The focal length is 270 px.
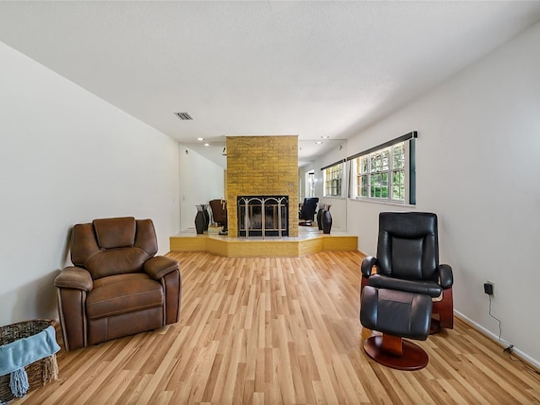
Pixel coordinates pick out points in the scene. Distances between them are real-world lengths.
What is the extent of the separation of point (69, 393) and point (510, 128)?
3736mm

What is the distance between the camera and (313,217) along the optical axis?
866 centimetres

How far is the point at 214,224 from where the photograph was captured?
845 centimetres

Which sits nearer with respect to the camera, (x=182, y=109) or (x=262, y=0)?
(x=262, y=0)

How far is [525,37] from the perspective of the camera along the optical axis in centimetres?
209

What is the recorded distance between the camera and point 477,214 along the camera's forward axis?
258cm

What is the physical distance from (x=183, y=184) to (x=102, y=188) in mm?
3274

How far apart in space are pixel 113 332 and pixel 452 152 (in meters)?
3.70

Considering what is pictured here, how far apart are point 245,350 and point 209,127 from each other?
12.6ft

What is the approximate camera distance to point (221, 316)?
284 centimetres

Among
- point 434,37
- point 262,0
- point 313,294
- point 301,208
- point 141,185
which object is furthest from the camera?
point 301,208

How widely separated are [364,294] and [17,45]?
3437mm

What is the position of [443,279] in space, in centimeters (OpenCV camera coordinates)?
(150, 67, 240)

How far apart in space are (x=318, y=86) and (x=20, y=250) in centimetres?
326

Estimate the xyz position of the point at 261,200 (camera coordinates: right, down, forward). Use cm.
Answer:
(-18, -5, 587)

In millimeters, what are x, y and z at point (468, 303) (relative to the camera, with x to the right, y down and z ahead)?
(1929, 978, 2693)

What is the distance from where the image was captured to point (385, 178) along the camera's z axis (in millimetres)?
4787

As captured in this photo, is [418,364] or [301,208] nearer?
[418,364]

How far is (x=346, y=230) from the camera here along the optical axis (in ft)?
21.3

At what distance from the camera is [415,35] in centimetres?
212

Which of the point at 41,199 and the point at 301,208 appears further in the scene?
the point at 301,208

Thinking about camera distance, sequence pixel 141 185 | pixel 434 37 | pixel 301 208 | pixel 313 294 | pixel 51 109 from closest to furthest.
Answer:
pixel 434 37 < pixel 51 109 < pixel 313 294 < pixel 141 185 < pixel 301 208

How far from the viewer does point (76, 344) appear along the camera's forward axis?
2192mm
